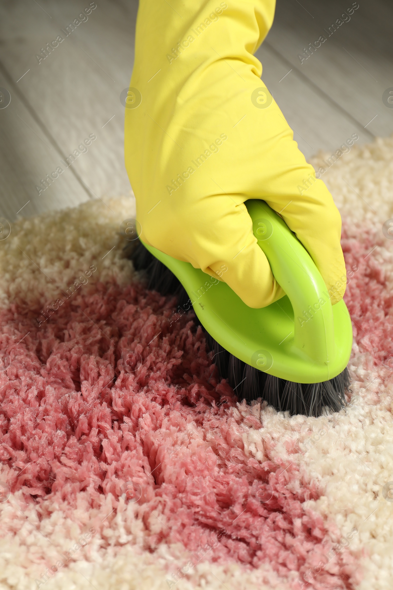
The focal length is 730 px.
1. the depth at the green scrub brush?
384 millimetres
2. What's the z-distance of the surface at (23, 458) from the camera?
369 millimetres
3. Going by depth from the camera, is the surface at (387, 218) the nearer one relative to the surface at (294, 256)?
No
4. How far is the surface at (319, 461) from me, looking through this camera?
368 millimetres
